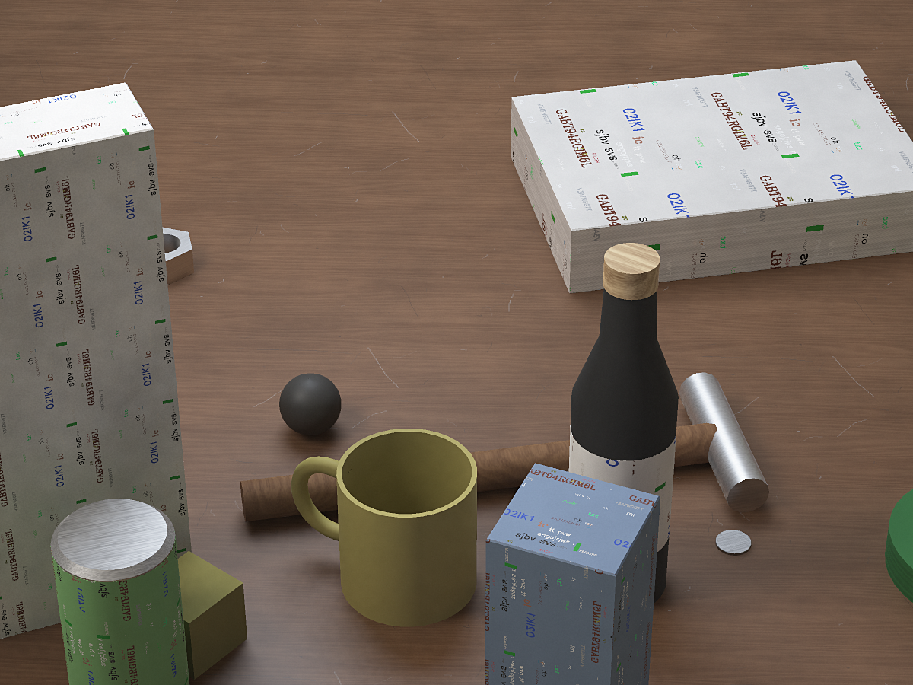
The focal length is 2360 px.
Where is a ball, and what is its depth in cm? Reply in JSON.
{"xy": [310, 404], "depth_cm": 149.3}
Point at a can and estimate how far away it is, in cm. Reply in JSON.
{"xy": [119, 595], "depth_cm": 123.8}
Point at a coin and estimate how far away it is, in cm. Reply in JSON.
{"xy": [733, 543], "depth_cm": 143.1}
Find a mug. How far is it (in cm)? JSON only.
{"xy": [401, 548], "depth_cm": 133.9}
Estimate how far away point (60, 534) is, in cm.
125.5
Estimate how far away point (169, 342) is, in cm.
129.5
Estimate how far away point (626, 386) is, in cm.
129.5
